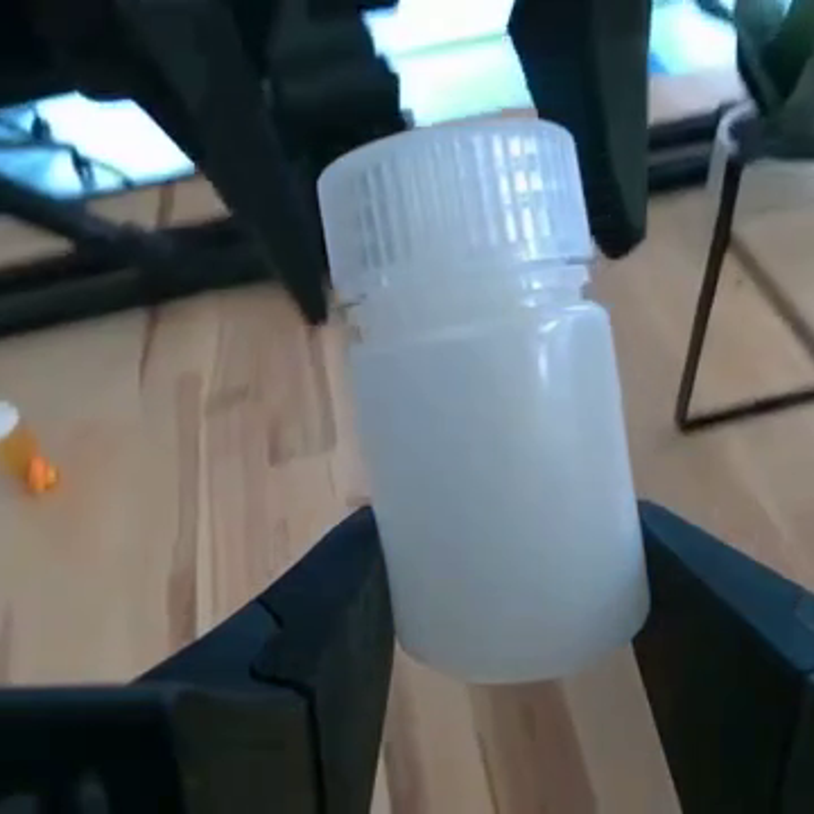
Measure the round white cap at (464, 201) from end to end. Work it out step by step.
Actual size ~ 3.2 cm
Edges: (325, 226), (578, 181)
Size in pixels = sqrt((578 - 325)**2 + (226 - 181)**2) = 257 px
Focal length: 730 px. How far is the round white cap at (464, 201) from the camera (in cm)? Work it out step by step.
Distance from the camera = focal length * actual size / size in pixels = 730 * 3.2 / 257 = 9.1 cm
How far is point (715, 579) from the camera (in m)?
0.078
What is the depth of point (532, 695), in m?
0.342
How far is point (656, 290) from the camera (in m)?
0.514
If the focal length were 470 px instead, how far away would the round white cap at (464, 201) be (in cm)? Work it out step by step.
Distance from the camera = focal length * actual size / size in pixels = 470 * 3.2 / 257 = 5.9 cm
